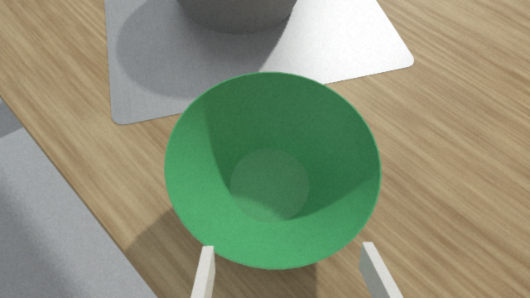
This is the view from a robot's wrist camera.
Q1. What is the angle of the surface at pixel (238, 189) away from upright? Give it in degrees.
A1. 90 deg.

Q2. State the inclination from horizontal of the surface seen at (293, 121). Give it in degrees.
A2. 53 deg.

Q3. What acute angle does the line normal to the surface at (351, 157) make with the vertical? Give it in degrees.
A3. 55 deg.

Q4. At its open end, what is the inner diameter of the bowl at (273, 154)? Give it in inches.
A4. 5.0 in.

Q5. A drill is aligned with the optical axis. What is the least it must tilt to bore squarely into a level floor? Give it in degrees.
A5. 27 deg.

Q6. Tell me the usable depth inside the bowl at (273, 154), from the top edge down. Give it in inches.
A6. 1.9 in.

